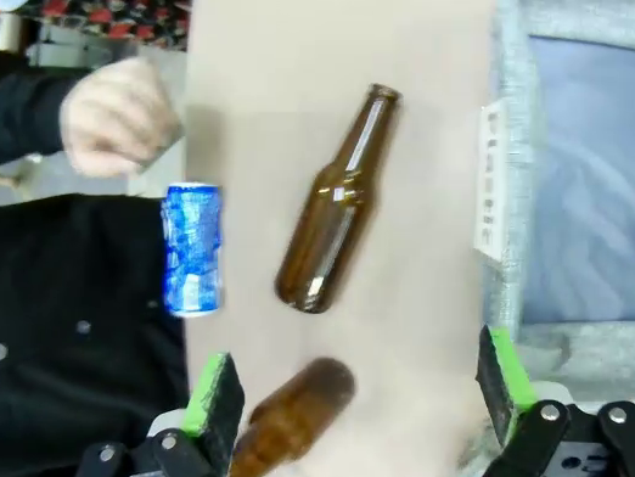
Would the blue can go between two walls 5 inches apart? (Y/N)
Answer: Y
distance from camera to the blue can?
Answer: 16 inches
